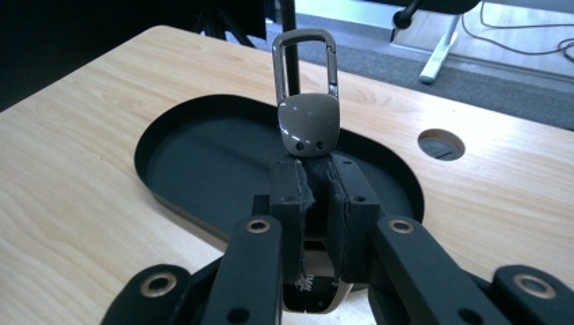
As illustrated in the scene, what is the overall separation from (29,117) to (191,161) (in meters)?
0.267

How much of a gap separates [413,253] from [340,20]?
1922mm

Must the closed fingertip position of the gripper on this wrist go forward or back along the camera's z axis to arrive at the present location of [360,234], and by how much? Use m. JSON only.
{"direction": "back", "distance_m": 0.037}

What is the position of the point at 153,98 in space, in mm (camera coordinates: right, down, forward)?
(-188, -90, 415)

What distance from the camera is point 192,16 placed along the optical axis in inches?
55.82

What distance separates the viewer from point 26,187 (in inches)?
12.70

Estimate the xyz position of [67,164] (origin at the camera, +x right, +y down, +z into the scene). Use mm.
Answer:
(-256, 3, 341)

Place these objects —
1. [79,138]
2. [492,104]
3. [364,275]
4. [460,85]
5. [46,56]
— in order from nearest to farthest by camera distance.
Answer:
[364,275] < [79,138] < [46,56] < [492,104] < [460,85]

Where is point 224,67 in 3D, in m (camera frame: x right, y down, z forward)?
(-0.097, -0.148, 0.457)

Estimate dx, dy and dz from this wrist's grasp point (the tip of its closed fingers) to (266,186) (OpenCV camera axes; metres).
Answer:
(-0.030, 0.018, 0.190)

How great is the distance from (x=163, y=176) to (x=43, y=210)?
0.122m

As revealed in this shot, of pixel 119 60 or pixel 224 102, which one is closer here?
pixel 224 102

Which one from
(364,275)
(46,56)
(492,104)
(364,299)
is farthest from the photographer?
(492,104)

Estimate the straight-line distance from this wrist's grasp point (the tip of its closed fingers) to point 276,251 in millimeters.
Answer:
53

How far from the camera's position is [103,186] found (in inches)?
12.46

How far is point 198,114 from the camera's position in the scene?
367 millimetres

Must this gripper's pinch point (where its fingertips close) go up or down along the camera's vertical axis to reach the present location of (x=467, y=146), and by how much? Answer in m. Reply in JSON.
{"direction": "up", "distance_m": 0.023}

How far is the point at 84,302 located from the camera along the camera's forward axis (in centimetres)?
23.9

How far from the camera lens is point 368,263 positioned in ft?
0.248

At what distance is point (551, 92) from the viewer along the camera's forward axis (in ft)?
4.346

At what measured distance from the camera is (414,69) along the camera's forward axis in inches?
59.33

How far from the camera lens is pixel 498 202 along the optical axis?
277 millimetres

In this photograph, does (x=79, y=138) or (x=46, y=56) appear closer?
(x=79, y=138)

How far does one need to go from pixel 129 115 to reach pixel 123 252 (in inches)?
7.96

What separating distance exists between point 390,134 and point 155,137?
0.273 meters

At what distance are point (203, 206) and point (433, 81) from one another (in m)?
1.444

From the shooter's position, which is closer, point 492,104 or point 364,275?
point 364,275
